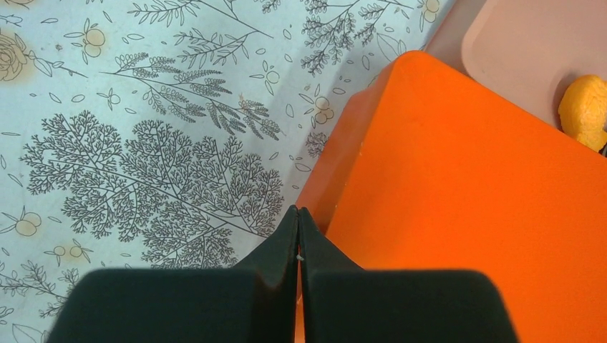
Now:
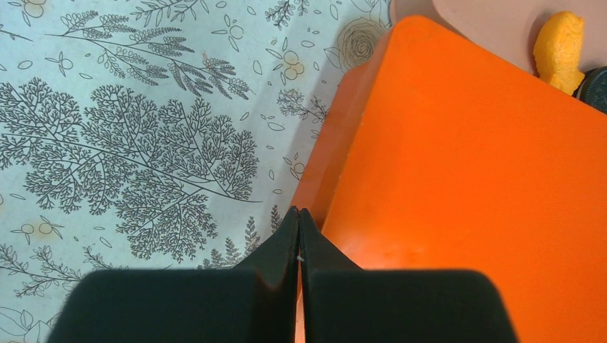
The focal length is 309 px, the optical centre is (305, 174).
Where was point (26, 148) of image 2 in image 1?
[68, 174]
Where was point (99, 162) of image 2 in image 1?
[132, 191]
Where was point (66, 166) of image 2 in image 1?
[102, 193]
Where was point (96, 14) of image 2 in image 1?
[146, 56]
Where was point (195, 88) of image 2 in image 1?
[230, 127]
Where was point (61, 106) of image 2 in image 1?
[104, 137]
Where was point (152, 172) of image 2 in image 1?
[181, 204]
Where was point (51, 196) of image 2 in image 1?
[85, 221]
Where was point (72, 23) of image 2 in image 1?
[124, 63]
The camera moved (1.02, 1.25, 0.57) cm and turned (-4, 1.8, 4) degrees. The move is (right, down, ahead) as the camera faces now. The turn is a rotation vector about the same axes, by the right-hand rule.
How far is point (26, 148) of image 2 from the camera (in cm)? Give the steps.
Match in image 1: (68, 174)
Lens distortion: small
Corrected for the turn = (68, 174) rotated by (4, -1.8, -4) degrees = (52, 169)
Shift in x = 52 - 26 = 26 px
Pixels from centre = 52 - 305 = -253 px
Depth = (focal length * move right - pixels from centre * move ahead) / shift = (309 * 1.02 - (-253) * 0.57) / 26 = (315.18 - (-144.21)) / 26 = 459.39 / 26 = 17.7 cm
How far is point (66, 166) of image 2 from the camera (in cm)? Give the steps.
Match in image 1: (102, 193)
Lens distortion: small
Corrected for the turn = (102, 193) rotated by (4, -1.8, -4) degrees = (90, 186)
Shift in x = 90 - 66 = 24 px
Pixels from centre = 90 - 305 = -215 px
Depth = (focal length * move right - pixels from centre * move ahead) / shift = (309 * 1.02 - (-215) * 0.57) / 24 = (315.18 - (-122.55)) / 24 = 437.73 / 24 = 18.2 cm
